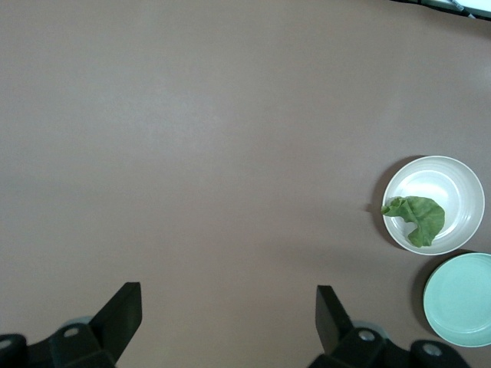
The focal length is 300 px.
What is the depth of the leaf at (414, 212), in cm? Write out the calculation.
Real size ≈ 10.8 cm
Opposite edges: (399, 197), (436, 234)
Size in pixels = √((436 − 399)² + (234 − 197)²) = 52 px
Distance = focal length × real size ÷ size in pixels = 300 × 10.8 ÷ 52 = 62.3 cm
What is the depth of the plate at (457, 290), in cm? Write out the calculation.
Real size ≈ 18.2 cm
Opposite edges: (457, 257), (457, 344)
Size in pixels = 344 − 257 = 87 px
Distance = focal length × real size ÷ size in pixels = 300 × 18.2 ÷ 87 = 62.8 cm
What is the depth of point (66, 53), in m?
0.592
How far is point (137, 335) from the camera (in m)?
0.637
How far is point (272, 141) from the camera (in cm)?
59.9
